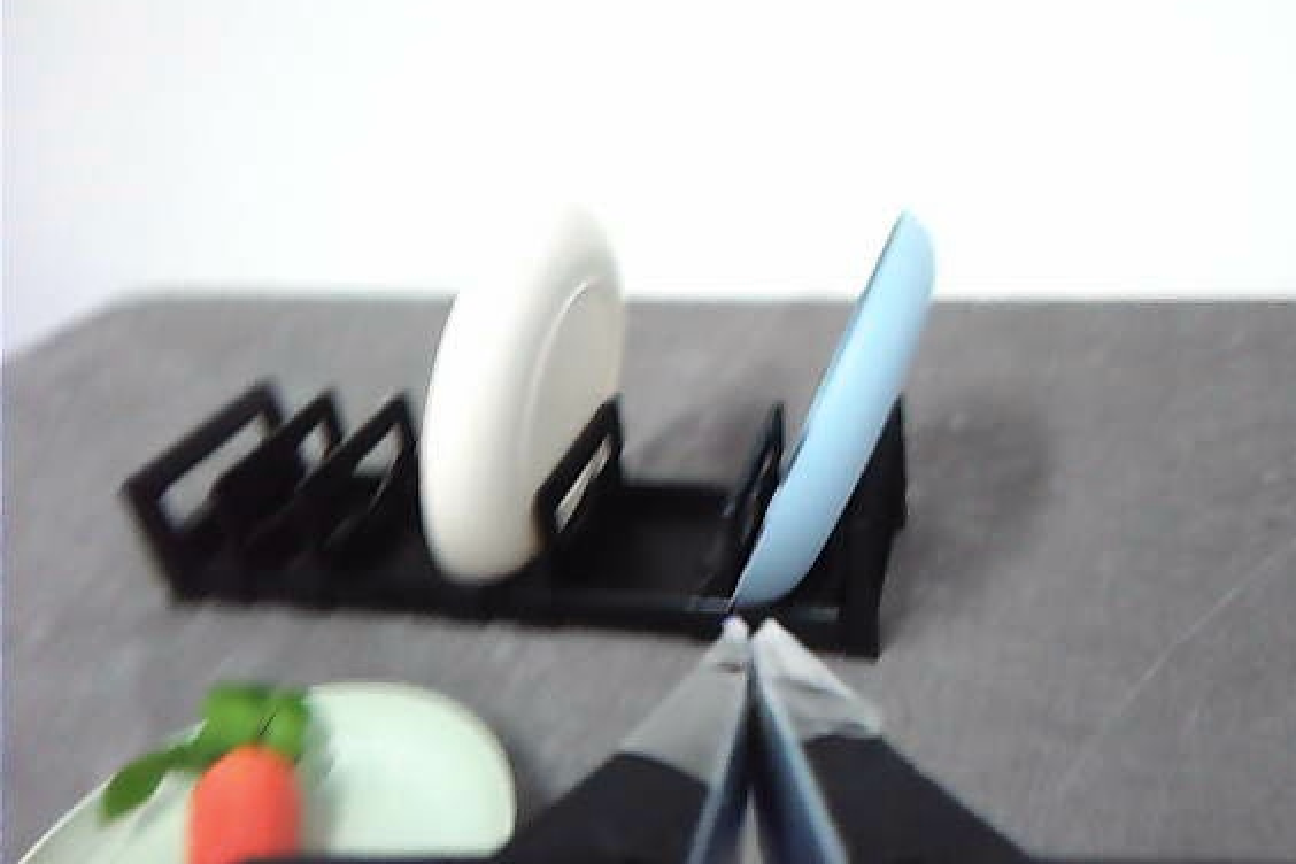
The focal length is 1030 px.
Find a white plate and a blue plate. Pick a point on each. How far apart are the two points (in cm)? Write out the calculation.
White plate: at (410, 780), depth ≈ 44.2 cm
Blue plate: at (860, 389), depth ≈ 39.9 cm
Gap across the image ≈ 24.9 cm
Depth gap = 44.2 - 39.9 = 4.3 cm
Distance = sqrt(gap across the image^2 + depth gap^2) = sqrt(24.9^2 + 4.3^2) = 25.3 cm
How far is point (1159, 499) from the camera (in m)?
0.56
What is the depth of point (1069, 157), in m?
0.74
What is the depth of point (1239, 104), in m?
0.69
